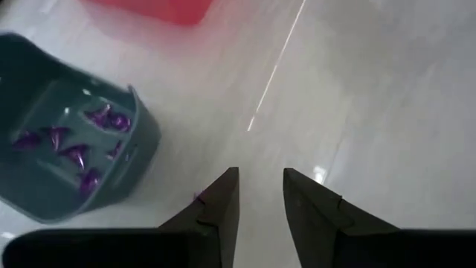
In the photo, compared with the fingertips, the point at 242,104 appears higher.
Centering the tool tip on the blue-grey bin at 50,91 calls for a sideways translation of 7.7 inches to the left.
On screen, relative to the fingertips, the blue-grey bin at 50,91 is higher.
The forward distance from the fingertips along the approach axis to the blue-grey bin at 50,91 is 5.4 inches.
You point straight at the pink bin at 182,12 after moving 2.8 inches to the left and 3.6 inches up.
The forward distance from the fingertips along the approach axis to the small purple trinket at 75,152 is 3.9 inches.
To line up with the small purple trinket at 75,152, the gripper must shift left.
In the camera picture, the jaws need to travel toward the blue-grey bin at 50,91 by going up.
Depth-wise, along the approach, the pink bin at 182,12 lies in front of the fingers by 7.2 inches.
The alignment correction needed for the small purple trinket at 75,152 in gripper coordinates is 6.2 inches to the left and 1.3 inches down.
